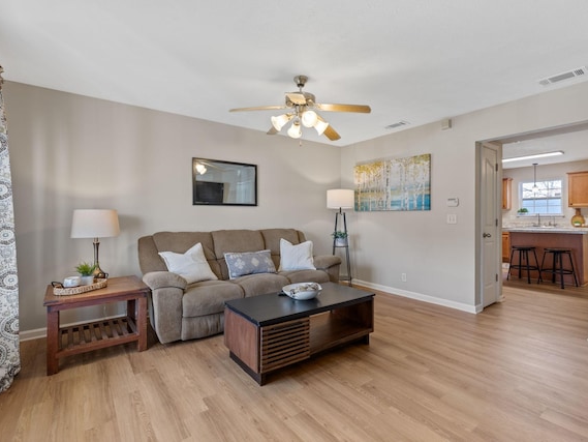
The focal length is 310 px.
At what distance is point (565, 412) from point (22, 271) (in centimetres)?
453

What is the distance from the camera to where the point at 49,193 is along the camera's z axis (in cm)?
322

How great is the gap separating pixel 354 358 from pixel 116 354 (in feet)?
6.76

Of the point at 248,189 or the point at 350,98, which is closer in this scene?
the point at 350,98

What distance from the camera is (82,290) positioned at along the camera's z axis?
2641mm

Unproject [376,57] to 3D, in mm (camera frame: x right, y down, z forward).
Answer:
(677, -1328, 2474)

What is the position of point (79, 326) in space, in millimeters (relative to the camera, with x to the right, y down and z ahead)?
(-2019, 994, 3004)

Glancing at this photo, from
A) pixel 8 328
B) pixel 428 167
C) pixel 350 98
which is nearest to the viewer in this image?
pixel 8 328

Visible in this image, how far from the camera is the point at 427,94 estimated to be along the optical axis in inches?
126

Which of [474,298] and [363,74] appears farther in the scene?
[474,298]

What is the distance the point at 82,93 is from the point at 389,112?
11.2 feet

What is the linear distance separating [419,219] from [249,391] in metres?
3.29

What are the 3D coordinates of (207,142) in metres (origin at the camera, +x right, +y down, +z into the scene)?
(-1.15, -1.05, 4.16)

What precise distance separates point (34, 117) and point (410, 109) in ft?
13.1

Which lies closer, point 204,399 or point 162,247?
point 204,399

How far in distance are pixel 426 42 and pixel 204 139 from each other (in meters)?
2.89

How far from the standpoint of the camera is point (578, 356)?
249 centimetres

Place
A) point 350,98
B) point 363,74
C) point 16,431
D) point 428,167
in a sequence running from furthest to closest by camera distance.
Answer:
point 428,167, point 350,98, point 363,74, point 16,431

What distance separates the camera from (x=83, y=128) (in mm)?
3381

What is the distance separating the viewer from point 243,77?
2.86 meters

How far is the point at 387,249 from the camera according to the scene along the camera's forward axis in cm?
480

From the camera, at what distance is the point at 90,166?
3420 mm

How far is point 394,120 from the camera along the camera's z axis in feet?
13.4
